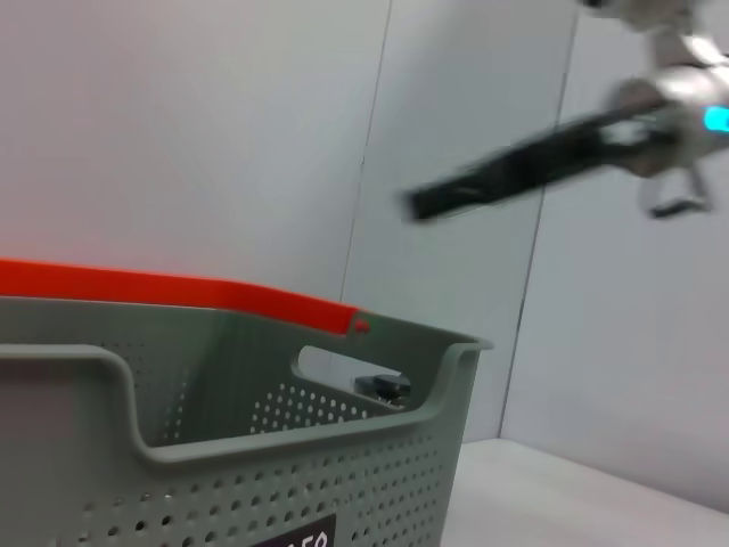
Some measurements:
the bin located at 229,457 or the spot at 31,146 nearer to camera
The bin located at 229,457
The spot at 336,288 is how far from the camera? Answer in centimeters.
~70.1 cm
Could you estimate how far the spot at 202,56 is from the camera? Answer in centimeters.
~53.9 cm
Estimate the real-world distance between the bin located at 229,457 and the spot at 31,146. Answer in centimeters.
~29.8 cm
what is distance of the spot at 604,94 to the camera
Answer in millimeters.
~928 mm
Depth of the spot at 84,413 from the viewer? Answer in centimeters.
~22.0 cm
